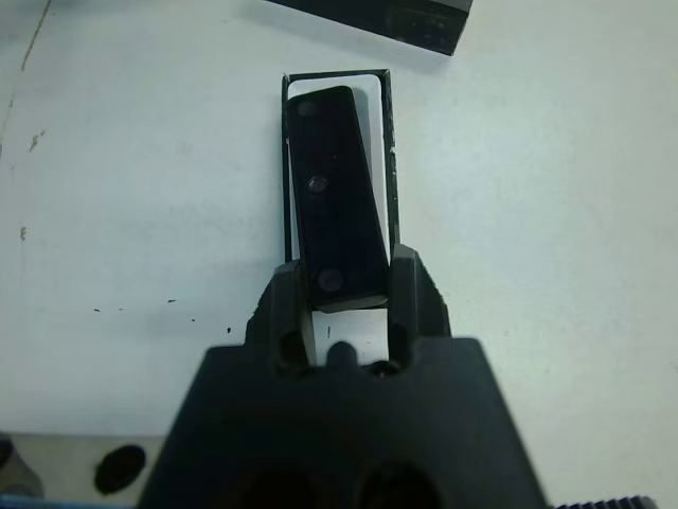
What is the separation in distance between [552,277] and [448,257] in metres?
0.053

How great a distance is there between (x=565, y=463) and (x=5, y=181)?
32.1 centimetres

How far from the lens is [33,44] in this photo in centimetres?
17.0

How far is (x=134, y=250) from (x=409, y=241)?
0.140 meters

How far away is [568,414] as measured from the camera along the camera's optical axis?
15.2 centimetres

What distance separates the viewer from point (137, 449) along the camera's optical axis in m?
0.148

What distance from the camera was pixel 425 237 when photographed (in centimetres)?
16.1

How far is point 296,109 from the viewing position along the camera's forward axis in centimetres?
13.3

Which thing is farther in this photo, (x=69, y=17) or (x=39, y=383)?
(x=69, y=17)

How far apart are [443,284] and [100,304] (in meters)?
0.172

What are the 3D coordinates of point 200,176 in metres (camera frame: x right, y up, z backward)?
(-0.077, 0.050, -0.163)

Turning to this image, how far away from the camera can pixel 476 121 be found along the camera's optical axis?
6.59 inches

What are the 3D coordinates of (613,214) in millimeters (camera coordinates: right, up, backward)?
(137, 30, -162)

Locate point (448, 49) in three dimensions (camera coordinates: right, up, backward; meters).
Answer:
(0.053, 0.119, -0.167)

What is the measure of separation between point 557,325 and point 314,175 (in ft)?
0.452

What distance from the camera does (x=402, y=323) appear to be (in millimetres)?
77

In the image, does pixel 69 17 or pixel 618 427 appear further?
pixel 69 17

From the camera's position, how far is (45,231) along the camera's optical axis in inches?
6.27

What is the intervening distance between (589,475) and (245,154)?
23.4 centimetres

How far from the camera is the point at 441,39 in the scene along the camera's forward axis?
163 millimetres
